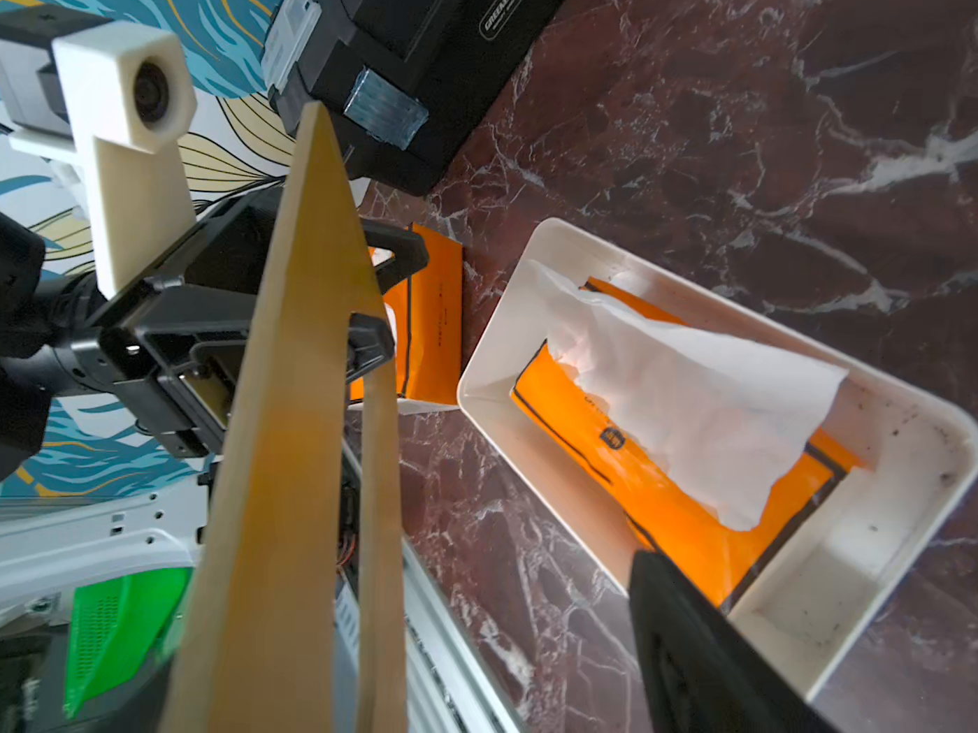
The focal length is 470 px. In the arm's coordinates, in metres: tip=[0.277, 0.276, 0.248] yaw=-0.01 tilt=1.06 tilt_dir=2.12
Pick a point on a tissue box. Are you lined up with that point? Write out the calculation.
Tissue box: at (700, 531)
Spot straight below the gripper: (719, 541)
Offset right in the picture ≈ -0.007 m
Offset up in the picture ≈ 0.003 m
Picture right, in the arm's axes = (cos(yaw), sin(yaw)) = (cos(-0.01), sin(-0.01)) = (1.000, -0.010)
Picture up, in the arm's axes = (-sin(yaw), cos(yaw)) = (0.010, 1.000)
Move = offset right · picture right + offset up · picture up = -0.007 · (1.000, -0.010) + 0.003 · (0.010, 1.000) = (-0.007, 0.003) m
New position = tip + move = (0.277, 0.276) + (-0.007, 0.003) = (0.270, 0.279) m
Length of the move = √((-0.007)² + 0.003²) = 0.008 m
Lined up (within 0.02 m)? 0.008 < 0.02, so yes
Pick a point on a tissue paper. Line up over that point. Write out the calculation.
Tissue paper: at (697, 396)
Spot straight below the gripper: (719, 541)
Offset right in the picture ≈ 0.001 m
Offset up in the picture ≈ 0.057 m
Picture right, in the arm's axes = (cos(yaw), sin(yaw)) = (cos(-0.01), sin(-0.01)) = (1.000, -0.010)
Picture up, in the arm's axes = (-sin(yaw), cos(yaw)) = (0.010, 1.000)
Move = offset right · picture right + offset up · picture up = 0.001 · (1.000, -0.010) + 0.057 · (0.010, 1.000) = (0.002, 0.057) m
New position = tip + move = (0.277, 0.276) + (0.002, 0.057) = (0.279, 0.333) m
Length of the move = √(0.002² + 0.057²) = 0.057 m
Lined up before moving (within 0.02 m)? 0.057 ≥ 0.02, so no
